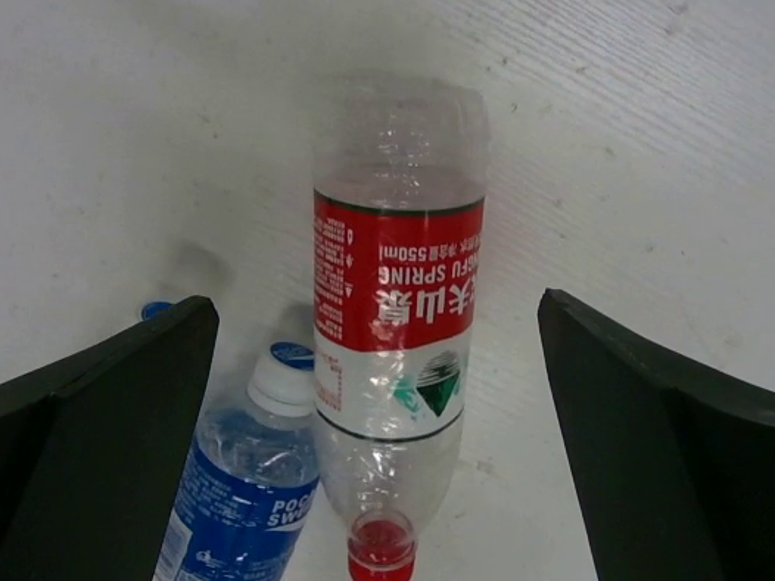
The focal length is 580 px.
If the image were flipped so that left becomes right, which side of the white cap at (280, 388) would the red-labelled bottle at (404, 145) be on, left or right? Left
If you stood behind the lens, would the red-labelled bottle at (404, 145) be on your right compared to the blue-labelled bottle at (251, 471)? Yes
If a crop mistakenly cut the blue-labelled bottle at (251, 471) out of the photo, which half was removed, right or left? Left
